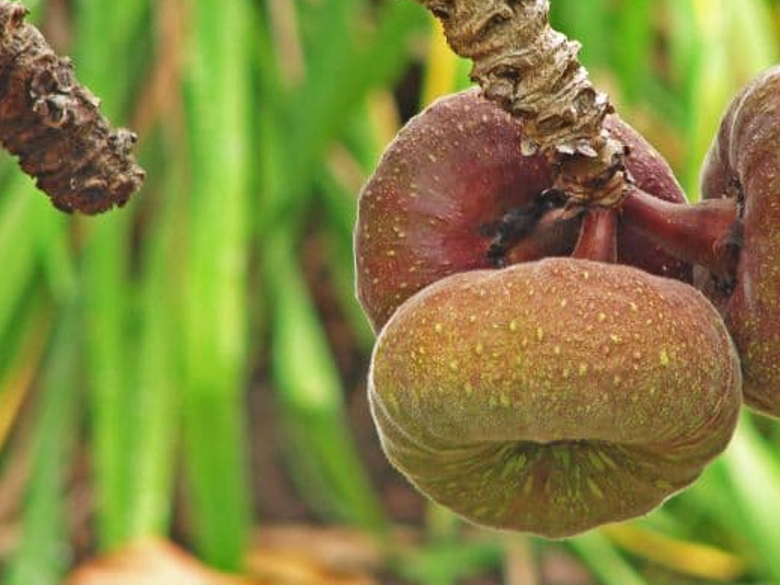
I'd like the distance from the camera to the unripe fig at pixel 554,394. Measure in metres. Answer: about 0.325 meters
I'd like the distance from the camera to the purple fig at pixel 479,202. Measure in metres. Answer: about 0.357 meters
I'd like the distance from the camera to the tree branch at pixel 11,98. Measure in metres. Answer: about 0.372 meters
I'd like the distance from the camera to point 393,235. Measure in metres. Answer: about 0.359 meters
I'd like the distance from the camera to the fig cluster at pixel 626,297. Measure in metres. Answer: about 0.331 meters
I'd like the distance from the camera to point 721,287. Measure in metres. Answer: about 0.360 meters
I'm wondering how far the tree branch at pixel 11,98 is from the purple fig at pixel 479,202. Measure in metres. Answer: about 0.070 meters
